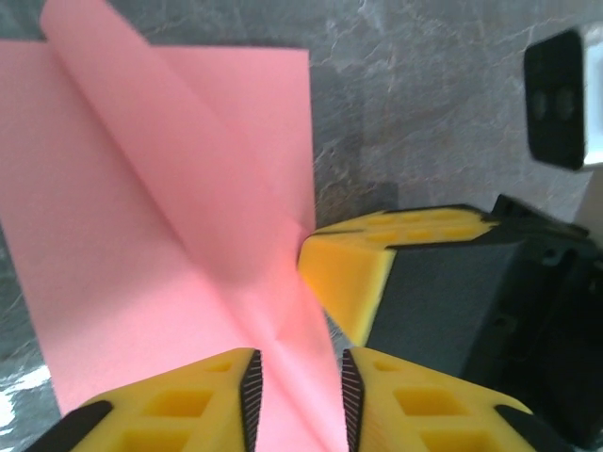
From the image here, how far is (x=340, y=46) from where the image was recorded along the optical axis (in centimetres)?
13.7

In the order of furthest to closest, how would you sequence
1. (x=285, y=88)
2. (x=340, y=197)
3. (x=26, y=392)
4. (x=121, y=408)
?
1. (x=340, y=197)
2. (x=285, y=88)
3. (x=26, y=392)
4. (x=121, y=408)

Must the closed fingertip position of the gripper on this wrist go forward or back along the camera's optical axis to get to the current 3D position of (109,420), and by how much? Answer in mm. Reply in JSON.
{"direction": "back", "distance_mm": 35}

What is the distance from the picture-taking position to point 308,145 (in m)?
0.137

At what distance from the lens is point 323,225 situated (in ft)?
0.489

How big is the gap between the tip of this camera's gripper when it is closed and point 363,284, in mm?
33

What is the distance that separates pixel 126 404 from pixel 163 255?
55 mm

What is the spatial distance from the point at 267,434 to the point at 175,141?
0.122m

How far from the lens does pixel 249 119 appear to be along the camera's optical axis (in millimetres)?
121

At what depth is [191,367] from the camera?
77 mm

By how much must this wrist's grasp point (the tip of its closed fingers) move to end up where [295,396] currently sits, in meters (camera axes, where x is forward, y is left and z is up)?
(0.064, 0.002, -0.038)

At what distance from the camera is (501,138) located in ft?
0.720

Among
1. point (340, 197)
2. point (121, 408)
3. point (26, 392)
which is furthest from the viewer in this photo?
point (340, 197)

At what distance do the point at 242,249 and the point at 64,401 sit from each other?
68 millimetres

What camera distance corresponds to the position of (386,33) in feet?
0.489

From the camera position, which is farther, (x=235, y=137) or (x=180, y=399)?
(x=235, y=137)

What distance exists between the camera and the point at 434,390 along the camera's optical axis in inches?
2.76

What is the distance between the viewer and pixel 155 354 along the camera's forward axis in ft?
0.385

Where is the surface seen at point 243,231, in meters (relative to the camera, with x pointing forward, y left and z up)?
(0.128, 0.018, -0.001)

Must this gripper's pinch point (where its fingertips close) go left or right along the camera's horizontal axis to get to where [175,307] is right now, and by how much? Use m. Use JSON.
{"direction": "left", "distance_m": 0.040}

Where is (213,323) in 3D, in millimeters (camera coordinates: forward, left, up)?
(128, 29, -33)

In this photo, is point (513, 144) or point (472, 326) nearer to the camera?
point (472, 326)

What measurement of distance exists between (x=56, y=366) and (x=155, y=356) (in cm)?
2.7

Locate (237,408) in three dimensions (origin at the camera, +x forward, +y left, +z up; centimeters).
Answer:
(6.9, 1.1, -3.4)

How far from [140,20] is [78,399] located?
0.107 m

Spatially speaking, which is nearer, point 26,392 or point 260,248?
point 26,392

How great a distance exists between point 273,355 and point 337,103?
0.330 feet
